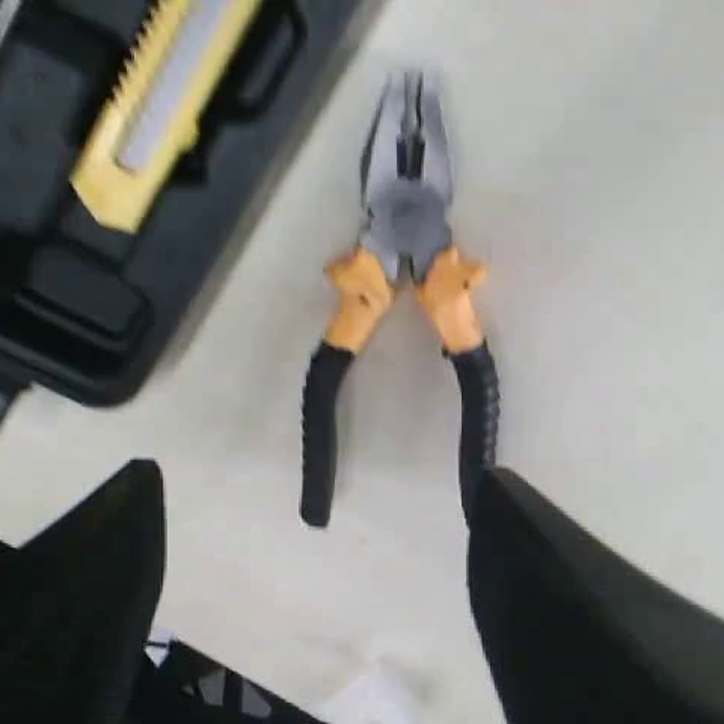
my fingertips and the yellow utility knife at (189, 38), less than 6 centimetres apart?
No
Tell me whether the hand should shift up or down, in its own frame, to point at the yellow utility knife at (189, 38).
Up
